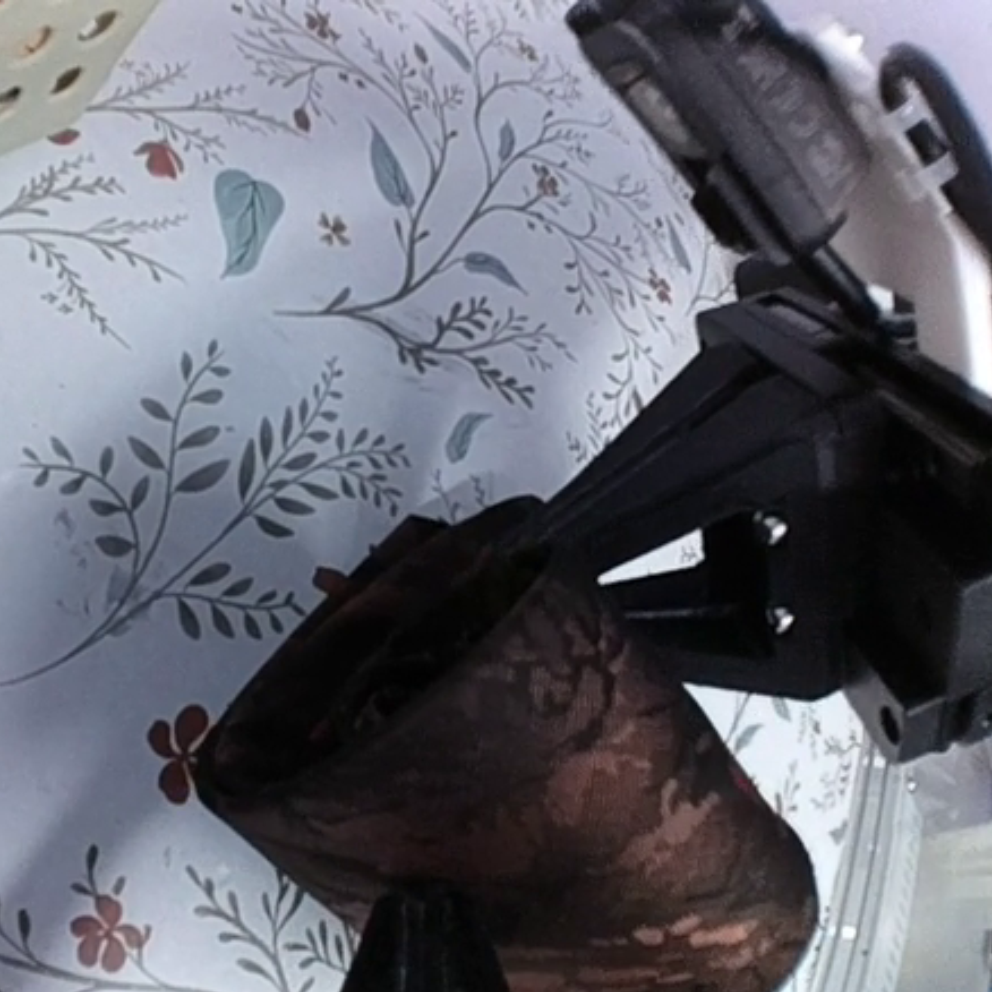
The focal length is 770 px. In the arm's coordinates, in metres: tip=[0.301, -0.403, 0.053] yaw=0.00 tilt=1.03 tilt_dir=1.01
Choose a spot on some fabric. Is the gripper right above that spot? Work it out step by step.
Fabric: pixel (467, 730)
Going straight down, the gripper lands at: (245, 891)
Gap right in the image ≈ -0.010 m, after correcting for the viewing angle (in raw pixels, the point is right of the landing spot)
Gap up in the image ≈ 0.024 m
Image right, in the arm's axes = (cos(yaw), sin(yaw)) = (cos(0.00), sin(0.00)) = (1.000, 0.000)
Image up, in the arm's axes = (-sin(yaw), cos(yaw)) = (0.000, 1.000)
Move = gap right × image right + gap up × image up = -0.010 × (1.000, 0.000) + 0.024 × (0.000, 1.000) = (-0.010, 0.024) m
Goal = tip + move = (0.301, -0.403) + (-0.010, 0.024) = (0.291, -0.379) m
Length of the move = √((-0.010)² + 0.024²) = 0.026 m
Lined up (within 0.02 m)? 0.026 ≥ 0.02, so no
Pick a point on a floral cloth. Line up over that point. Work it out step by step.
Floral cloth: pixel (64, 429)
Going straight down, the gripper lands at: (245, 891)
Gap right in the image ≈ -0.044 m
Gap up in the image ≈ 0.079 m
Image right, in the arm's axes = (cos(yaw), sin(yaw)) = (cos(0.00), sin(0.00)) = (1.000, 0.000)
Image up, in the arm's axes = (-sin(yaw), cos(yaw)) = (0.000, 1.000)
Move = gap right × image right + gap up × image up = -0.044 × (1.000, 0.000) + 0.079 × (0.000, 1.000) = (-0.044, 0.079) m
Goal = tip + move = (0.301, -0.403) + (-0.044, 0.079) = (0.257, -0.324) m
Length of the move = √((-0.044)² + 0.079²) = 0.090 m
Lined up before moving (within 0.02 m)? 0.090 ≥ 0.02, so no
